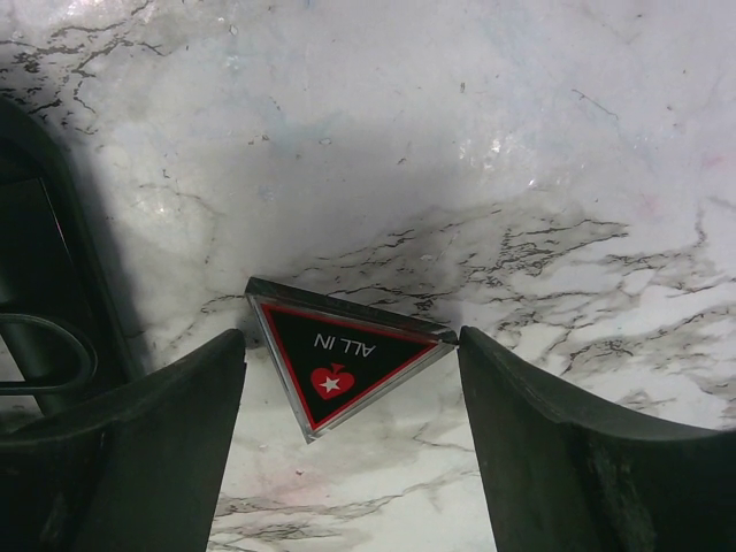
the surface at x=238, y=96 further than 5 centimetres from cam
Return a boolean.
true
Which object, the surface at x=38, y=159 or the surface at x=587, y=261, has more distance to the camera?
the surface at x=587, y=261
What's the distance from my viewpoint to the surface at x=173, y=63 in centimeters?
10.8 centimetres
How far is the surface at x=220, y=372 from where the picture was taken in centimeters?
12.2 centimetres
What's the depth of the surface at x=124, y=135 in this frame in centimeters?
11.6 centimetres
How much distance separates the camera from the surface at x=66, y=335 in centimeters?
11.6 centimetres
What's the length of the vector from the surface at x=173, y=63 to the surface at x=124, y=135 in centimeters?
2.3 centimetres
How far is the surface at x=238, y=96 from the surface at x=66, y=335 in centimeters?
7.6 centimetres
